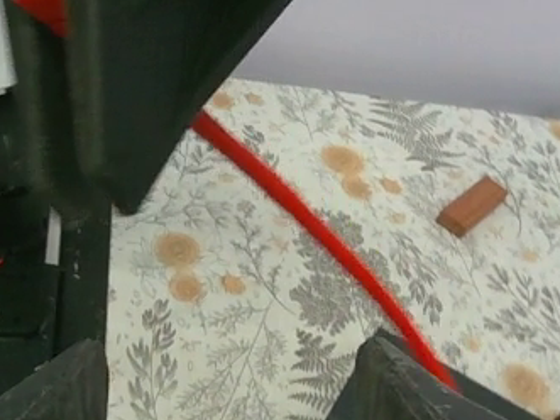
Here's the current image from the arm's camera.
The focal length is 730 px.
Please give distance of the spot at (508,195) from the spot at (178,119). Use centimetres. I get 67.1 cm.
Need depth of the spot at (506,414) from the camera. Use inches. Depth: 21.0 in.
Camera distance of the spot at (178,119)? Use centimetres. Looks like 14.8 cm.
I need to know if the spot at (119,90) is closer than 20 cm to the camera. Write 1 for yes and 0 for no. 1
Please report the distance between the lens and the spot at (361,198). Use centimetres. The spot at (361,198) sits about 70.9 cm away.
